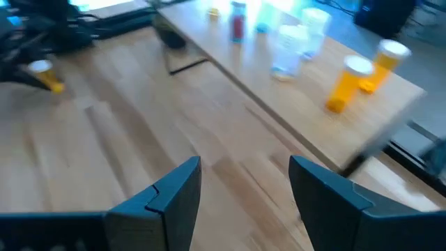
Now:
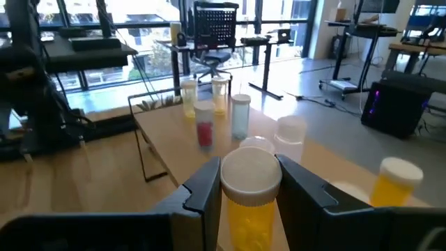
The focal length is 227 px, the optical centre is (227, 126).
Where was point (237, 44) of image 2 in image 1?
out of view
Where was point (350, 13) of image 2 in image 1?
out of view
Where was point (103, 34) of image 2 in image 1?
out of view
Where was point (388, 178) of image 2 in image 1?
[385, 56]
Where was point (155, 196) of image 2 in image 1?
[182, 87]
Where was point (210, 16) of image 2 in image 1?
out of view
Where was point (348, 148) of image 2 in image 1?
hidden
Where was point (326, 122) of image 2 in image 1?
hidden
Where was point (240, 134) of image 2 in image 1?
[264, 28]
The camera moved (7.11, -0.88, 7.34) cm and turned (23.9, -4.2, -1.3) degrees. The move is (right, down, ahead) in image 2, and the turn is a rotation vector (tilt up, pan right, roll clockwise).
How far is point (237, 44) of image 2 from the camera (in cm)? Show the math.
Match in image 1: out of view, so can't triangulate
Depth by eye: about 257.8 cm
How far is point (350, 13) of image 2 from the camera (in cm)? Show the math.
Match in image 1: out of view, so can't triangulate
Depth by eye: about 305.2 cm
